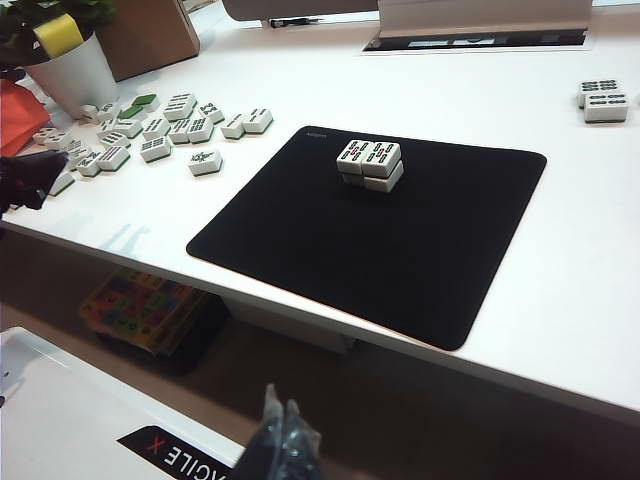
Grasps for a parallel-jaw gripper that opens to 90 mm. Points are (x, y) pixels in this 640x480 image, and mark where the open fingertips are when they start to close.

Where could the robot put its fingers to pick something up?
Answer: [[334, 175], [397, 187]]

